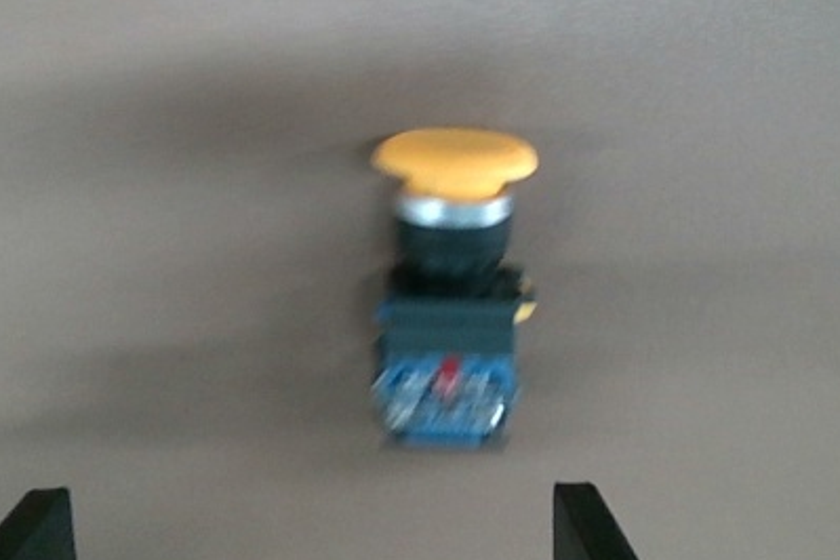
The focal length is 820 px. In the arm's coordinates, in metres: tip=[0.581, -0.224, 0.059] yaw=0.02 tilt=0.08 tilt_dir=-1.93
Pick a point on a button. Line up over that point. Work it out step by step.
Button: at (451, 291)
Going straight down, the gripper lands at: (335, 358)
Offset right in the picture ~ 0.032 m
Offset up in the picture ~ 0.027 m
Picture right, in the arm's axes = (cos(yaw), sin(yaw)) = (cos(0.02), sin(0.02)) = (1.000, 0.020)
Picture up, in the arm's axes = (-sin(yaw), cos(yaw)) = (-0.020, 1.000)
Move = offset right * picture right + offset up * picture up = 0.032 * (1.000, 0.020) + 0.027 * (-0.020, 1.000) = (0.031, 0.028) m
Goal = tip + move = (0.581, -0.224) + (0.031, 0.028) = (0.612, -0.196) m
Distance to move = sqrt(0.031**2 + 0.028**2) = 0.042 m
Lined up to begin with (within 0.02 m)? 0.042 >= 0.02, so no
